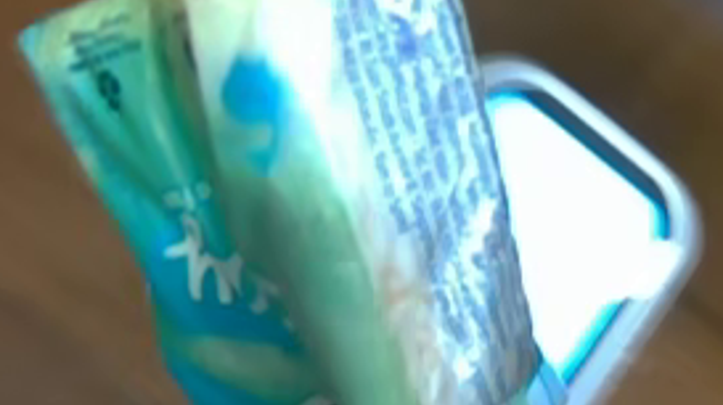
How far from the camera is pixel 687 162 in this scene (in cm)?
30.9

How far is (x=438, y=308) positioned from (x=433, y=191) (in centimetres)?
1.2

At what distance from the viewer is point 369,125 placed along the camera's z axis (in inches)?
3.34

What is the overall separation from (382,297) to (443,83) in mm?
26

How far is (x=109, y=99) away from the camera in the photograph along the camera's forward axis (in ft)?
0.307

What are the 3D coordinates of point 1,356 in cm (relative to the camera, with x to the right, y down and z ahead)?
(-10.6, 4.5, 27.2)

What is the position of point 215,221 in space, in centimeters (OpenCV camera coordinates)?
(-1.5, 0.2, 9.3)

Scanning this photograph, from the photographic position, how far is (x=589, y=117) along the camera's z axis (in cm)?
25.6

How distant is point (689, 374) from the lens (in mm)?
336

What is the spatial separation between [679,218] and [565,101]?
0.164 ft

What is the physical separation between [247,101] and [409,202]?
0.019 m

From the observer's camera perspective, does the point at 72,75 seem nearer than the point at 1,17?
Yes

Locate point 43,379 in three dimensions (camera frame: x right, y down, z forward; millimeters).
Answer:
(-94, 53, 273)

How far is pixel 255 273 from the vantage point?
0.091 m

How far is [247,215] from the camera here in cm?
8.4

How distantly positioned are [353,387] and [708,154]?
25.6 cm

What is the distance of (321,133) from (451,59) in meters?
0.022

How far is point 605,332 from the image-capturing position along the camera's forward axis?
24.7cm

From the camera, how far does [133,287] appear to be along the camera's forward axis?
29.1 cm
